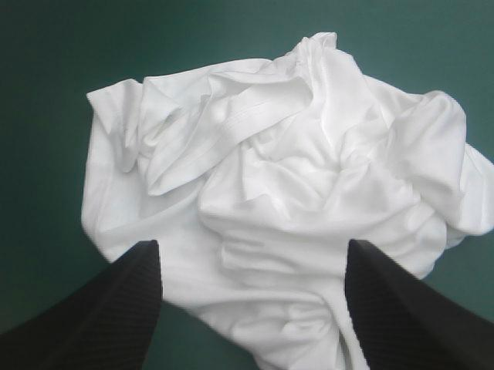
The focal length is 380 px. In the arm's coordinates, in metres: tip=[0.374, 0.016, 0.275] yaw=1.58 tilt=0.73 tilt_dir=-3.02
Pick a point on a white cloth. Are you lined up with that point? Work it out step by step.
White cloth: pixel (301, 166)
Spot straight below the gripper: (267, 292)
Offset right in the image ≈ 0.027 m
Offset up in the image ≈ 0.093 m
Image right, in the arm's axes = (cos(yaw), sin(yaw)) = (cos(1.58), sin(1.58)) = (-0.009, 1.000)
Image up, in the arm's axes = (-sin(yaw), cos(yaw)) = (-1.000, -0.009)
Move = offset right × image right + offset up × image up = 0.027 × (-0.009, 1.000) + 0.093 × (-1.000, -0.009) = (-0.093, 0.026) m
New position = tip + move = (0.374, 0.016) + (-0.093, 0.026) = (0.281, 0.042) m
Distance to move = √((-0.093)² + 0.026²) = 0.097 m
Lined up (within 0.02 m)? 0.097 ≥ 0.02, so no
